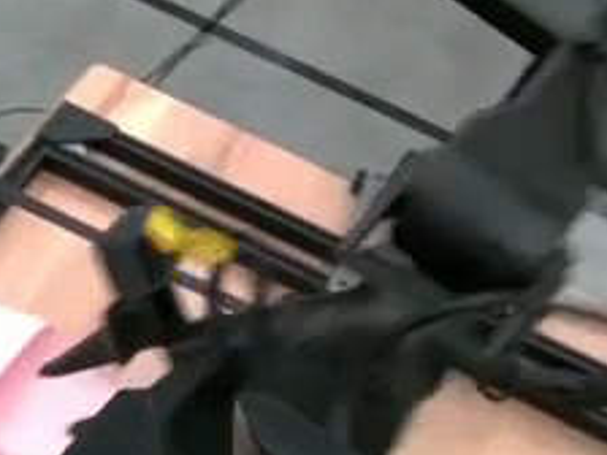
Q: Is the camera closer to pixel column 310, row 101 than to pixel column 413, row 220? (yes/no)
A: no
Q: Which is nearest the camera out of pixel column 163, row 153 and pixel column 424, row 112?
A: pixel column 163, row 153
Q: Please verify whether the lens is less than 2 m from pixel column 98, row 296. (yes/no)
A: yes
Q: What is the distance between the camera and pixel column 212, row 96, in meters?
A: about 2.42 m
Q: Depth estimate for pixel column 345, row 31, please. Report lengths in meters.
A: about 2.89 m
Q: What's the as-the-crow-flies distance from pixel column 212, row 96 to pixel column 310, row 101, in meters?
A: about 0.29 m
